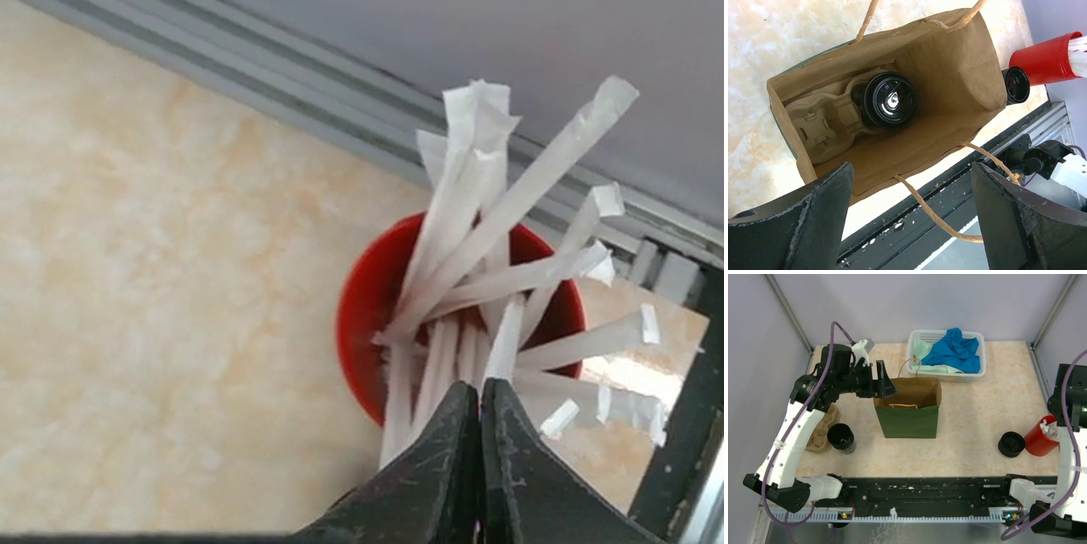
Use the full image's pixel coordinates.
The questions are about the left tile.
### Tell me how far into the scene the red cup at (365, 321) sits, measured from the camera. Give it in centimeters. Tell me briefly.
The depth of the red cup at (365, 321) is 32.7 cm.

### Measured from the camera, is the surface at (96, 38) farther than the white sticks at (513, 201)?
yep

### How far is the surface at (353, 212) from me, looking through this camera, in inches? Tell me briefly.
The surface at (353, 212) lies at roughly 18.9 in from the camera.

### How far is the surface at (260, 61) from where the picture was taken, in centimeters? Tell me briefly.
Measured from the camera, the surface at (260, 61) is 51.5 cm away.

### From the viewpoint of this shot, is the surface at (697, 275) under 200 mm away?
nope

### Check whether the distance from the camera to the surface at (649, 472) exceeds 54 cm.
nope

